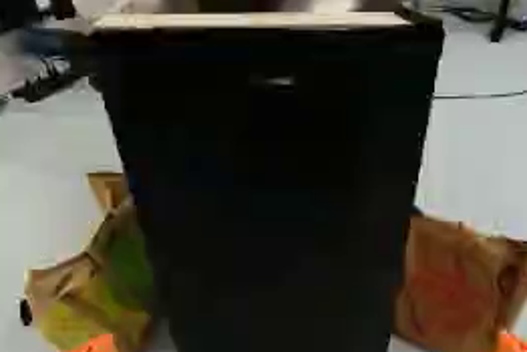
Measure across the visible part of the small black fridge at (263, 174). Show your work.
Real size: about 44.2 cm
Edges: (126, 173), (416, 176)
Size in pixels = sqrt((416 - 126)^2 + (176 - 173)^2) = 290 px
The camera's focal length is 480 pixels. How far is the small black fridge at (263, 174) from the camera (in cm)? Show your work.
Depth = focal length * real size / size in pixels = 480 * 44.2 / 290 = 73.2 cm
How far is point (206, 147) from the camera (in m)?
0.702
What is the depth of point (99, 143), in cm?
197.6
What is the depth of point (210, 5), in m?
0.688
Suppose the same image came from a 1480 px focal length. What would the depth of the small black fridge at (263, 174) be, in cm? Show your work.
Depth = focal length * real size / size in pixels = 1480 * 44.2 / 290 = 225.6 cm
